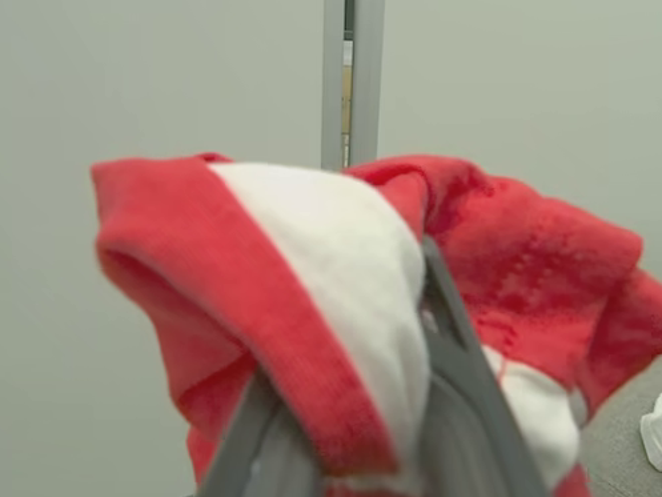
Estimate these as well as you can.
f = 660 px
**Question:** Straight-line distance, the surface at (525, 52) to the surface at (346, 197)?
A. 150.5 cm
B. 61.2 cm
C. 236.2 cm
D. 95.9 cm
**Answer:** D

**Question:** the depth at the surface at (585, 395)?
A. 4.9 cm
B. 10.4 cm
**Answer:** B

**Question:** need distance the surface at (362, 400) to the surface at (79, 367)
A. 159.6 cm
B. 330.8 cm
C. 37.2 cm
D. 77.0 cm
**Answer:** D

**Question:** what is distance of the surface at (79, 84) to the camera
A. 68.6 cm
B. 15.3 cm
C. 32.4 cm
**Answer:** A

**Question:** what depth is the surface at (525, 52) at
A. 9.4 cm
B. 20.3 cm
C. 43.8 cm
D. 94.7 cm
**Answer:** D

